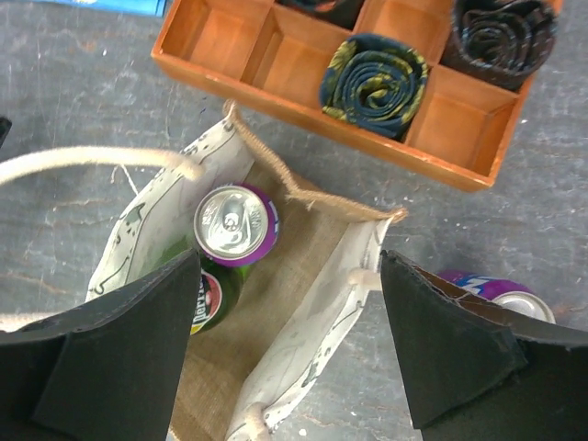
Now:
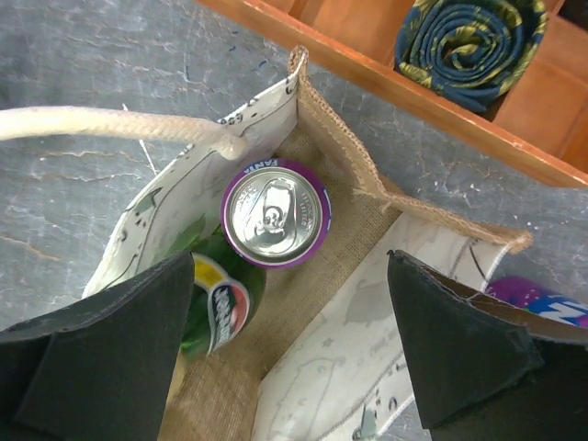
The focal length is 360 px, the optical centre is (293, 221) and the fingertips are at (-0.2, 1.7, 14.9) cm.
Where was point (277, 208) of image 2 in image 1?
[233, 215]
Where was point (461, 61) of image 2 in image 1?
[376, 102]
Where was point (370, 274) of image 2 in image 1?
[327, 276]
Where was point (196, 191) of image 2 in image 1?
[174, 213]
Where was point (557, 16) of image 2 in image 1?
[438, 64]
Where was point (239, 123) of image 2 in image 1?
[196, 153]
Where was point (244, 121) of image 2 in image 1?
[200, 152]
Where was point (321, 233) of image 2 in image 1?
[268, 233]
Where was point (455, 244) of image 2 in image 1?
[369, 230]
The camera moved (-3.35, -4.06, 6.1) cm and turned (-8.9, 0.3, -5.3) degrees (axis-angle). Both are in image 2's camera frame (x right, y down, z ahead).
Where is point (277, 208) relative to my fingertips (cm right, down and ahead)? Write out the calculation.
In image 1: (233, 215)
Lens distortion: small
Corrected for the turn = (233, 215) rotated by (8.9, -0.3, 5.3) degrees = (234, 153)
Parallax in y = 153 − 208 = -55 px
Pixels from centre = 153 − 221 = -68 px
Depth = (focal length × move down − pixels from centre × move ahead) / parallax = (360 × (-4.06) − (-68) × 6.1) / (-55) = (-1461.6 − (-414.8)) / (-55) = -1046.8 / (-55) = 19.0 cm
Right of the camera = (x − centre x) × depth / focal length = (277 − 293) × 19.0 / 360 = -0.8 cm
Down from the camera = (y − centre y) × depth / focal length = (208 − 221) × 19.0 / 360 = -0.7 cm
From the fingertips = (right, down, depth) − fingertips = (-0.8, -0.7, 19.0) − (-0.2, 1.7, 14.9) = (-0.6, -2.4, 4.1) cm
Between the fingers? no
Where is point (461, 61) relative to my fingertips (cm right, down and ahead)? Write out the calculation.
In image 1: (376, 102)
Lens distortion: small
Corrected for the turn = (376, 102) rotated by (8.9, -0.3, 5.3) degrees = (393, 45)
Parallax in x = 393 − 461 = -68 px
Pixels from centre = 393 − 293 = 100 px
Depth = (focal length × move right − pixels from centre × move ahead) / parallax = (360 × (-3.35) − 100 × 6.1) / (-68) = (-1206 − 610) / (-68) = -1816 / (-68) = 26.7 cm
Right of the camera ≈ 12.7 cm
Down from the camera ≈ -12.1 cm
From the fingertips = (right, down, depth) − fingertips = (12.7, -12.1, 26.7) − (-0.2, 1.7, 14.9) = (12.9, -13.8, 11.8) cm
Between the fingers? no
